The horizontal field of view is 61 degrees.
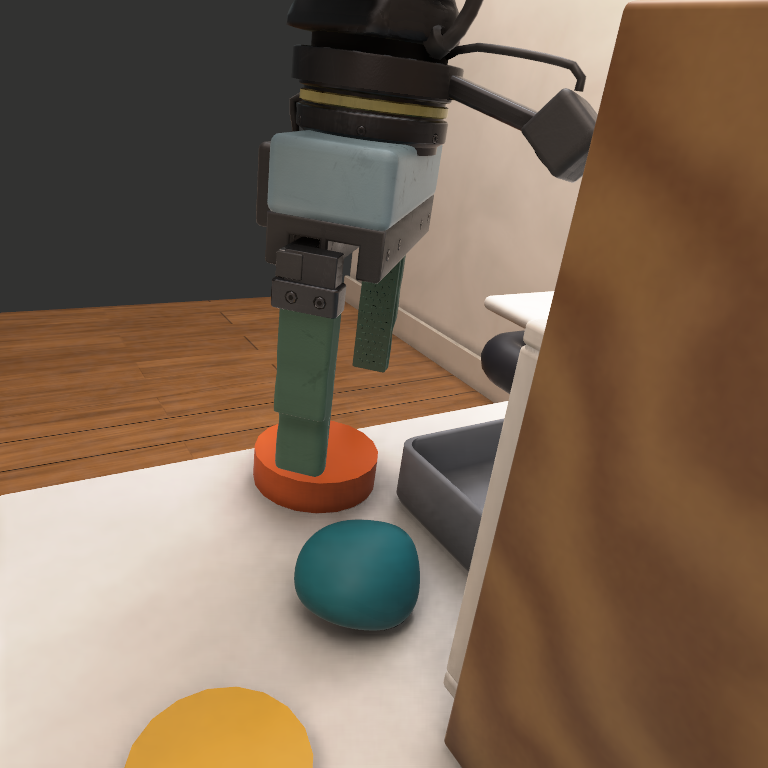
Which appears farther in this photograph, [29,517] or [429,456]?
[429,456]

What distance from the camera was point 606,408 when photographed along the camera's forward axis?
144 mm

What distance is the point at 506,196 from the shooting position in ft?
7.12

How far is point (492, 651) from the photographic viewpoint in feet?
0.62

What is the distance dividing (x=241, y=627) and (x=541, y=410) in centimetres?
16.0

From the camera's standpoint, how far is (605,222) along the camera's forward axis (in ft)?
0.45

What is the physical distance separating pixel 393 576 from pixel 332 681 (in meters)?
0.04

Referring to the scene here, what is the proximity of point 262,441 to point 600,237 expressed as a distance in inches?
9.60

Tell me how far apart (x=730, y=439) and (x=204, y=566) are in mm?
226

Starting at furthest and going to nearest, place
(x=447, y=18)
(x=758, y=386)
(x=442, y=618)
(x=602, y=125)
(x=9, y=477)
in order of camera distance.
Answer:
(x=9, y=477)
(x=442, y=618)
(x=447, y=18)
(x=602, y=125)
(x=758, y=386)

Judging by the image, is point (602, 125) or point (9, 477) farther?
point (9, 477)

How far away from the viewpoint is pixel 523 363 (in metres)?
0.17

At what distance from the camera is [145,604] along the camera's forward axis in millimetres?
259

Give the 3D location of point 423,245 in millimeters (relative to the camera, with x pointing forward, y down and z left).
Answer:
(2595, -553, -158)

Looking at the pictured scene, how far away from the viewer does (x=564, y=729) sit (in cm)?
16.9

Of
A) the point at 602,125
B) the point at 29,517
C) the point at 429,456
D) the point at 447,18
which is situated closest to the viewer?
the point at 602,125

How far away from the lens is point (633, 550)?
14.3 cm

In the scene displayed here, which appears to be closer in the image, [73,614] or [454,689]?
[454,689]

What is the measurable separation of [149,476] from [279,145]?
18.9cm

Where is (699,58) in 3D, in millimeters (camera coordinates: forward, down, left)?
(117, -59, -57)

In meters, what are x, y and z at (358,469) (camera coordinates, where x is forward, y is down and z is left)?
(0.335, 0.044, 0.013)

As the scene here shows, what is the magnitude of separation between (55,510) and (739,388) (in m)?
0.29

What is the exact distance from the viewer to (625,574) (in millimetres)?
146
